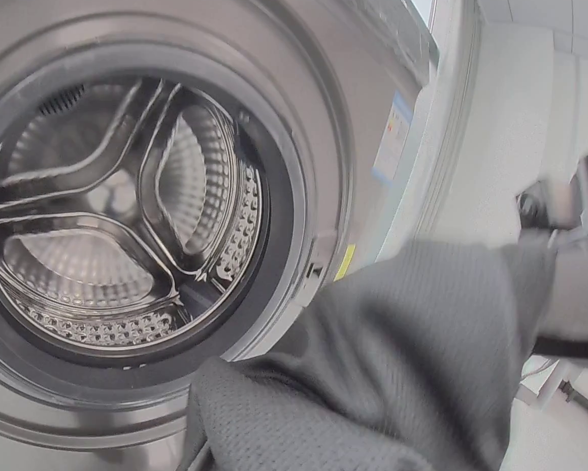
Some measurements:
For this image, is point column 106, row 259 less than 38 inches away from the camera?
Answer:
yep
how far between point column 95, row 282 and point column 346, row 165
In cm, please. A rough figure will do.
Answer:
about 45 centimetres
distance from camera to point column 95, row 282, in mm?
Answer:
about 389 millimetres
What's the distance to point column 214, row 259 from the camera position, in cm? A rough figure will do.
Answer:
about 56 centimetres
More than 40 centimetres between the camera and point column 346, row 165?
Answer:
nope
